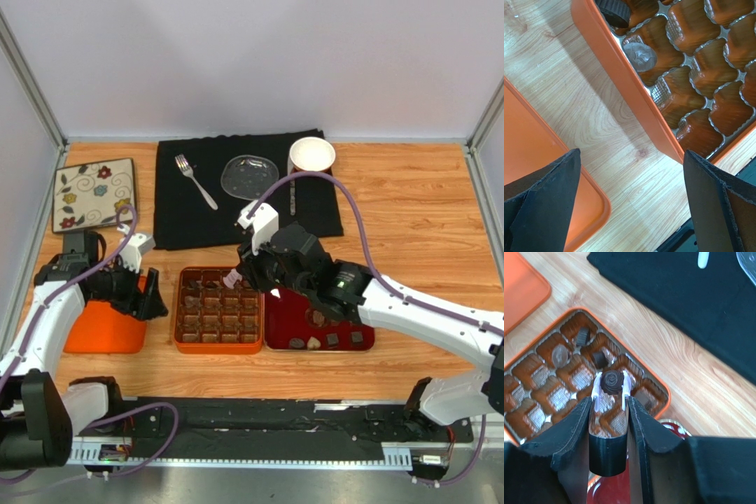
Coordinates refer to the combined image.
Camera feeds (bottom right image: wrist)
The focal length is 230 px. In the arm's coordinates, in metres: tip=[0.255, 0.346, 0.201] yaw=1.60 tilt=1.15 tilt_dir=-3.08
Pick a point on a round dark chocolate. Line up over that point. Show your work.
Round dark chocolate: pixel (612, 381)
Spot straight below the gripper: (616, 422)
Error right in the image ~ 0.004 m
Error up in the image ~ 0.011 m
Image right, in the arm's axes = (cos(yaw), sin(yaw)) = (cos(1.60), sin(1.60)) = (-0.029, 1.000)
Image up, in the arm's axes = (-sin(yaw), cos(yaw)) = (-1.000, -0.029)
Move = error right * image right + error up * image up = 0.004 * (-0.029, 1.000) + 0.011 * (-1.000, -0.029) = (-0.011, 0.004) m
New position = tip + move = (0.255, 0.346) + (-0.011, 0.004) = (0.244, 0.350) m
Distance to move = sqrt((-0.011)**2 + 0.004**2) = 0.012 m
Lined up to begin with (within 0.02 m)? 0.012 < 0.02, so yes
